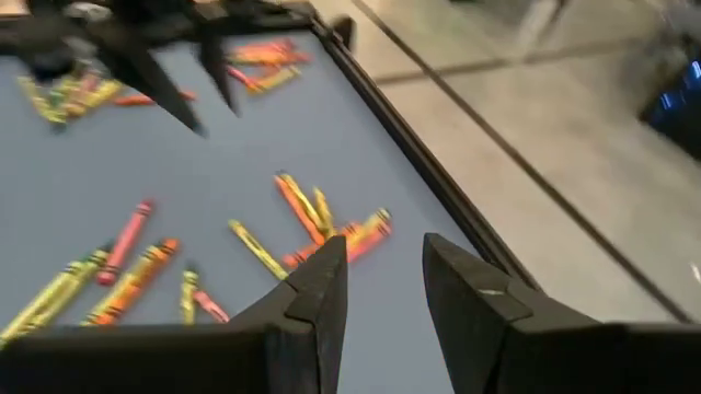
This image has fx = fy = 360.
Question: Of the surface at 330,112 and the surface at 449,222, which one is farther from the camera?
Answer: surface at 330,112

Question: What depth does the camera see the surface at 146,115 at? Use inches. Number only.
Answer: 16.7

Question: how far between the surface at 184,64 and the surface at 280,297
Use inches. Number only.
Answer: 20.8

